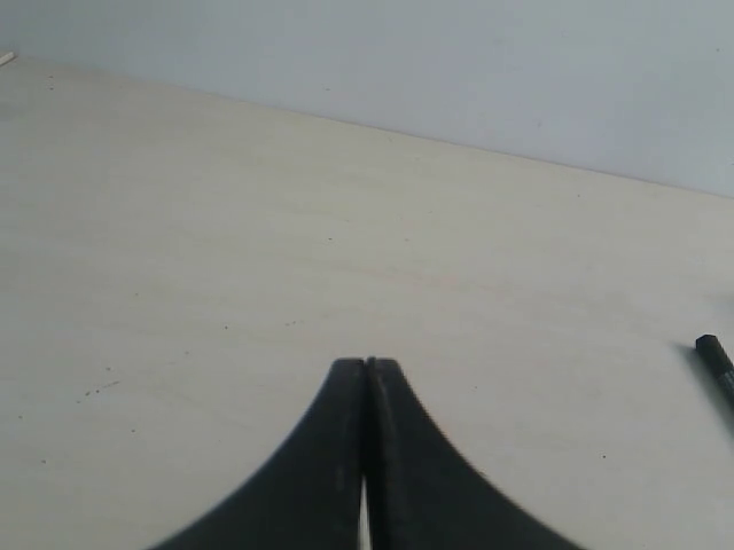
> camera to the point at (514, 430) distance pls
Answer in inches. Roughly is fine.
Roughly 14 inches.
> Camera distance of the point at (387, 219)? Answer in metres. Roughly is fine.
Around 0.51 metres.
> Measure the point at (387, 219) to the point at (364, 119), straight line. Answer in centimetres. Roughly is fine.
My estimate is 21 centimetres.
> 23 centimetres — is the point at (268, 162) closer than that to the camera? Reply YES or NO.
NO
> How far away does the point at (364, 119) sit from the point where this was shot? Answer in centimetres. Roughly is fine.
Maybe 67 centimetres.
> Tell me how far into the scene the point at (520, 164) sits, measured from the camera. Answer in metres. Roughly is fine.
I'd estimate 0.67 metres.
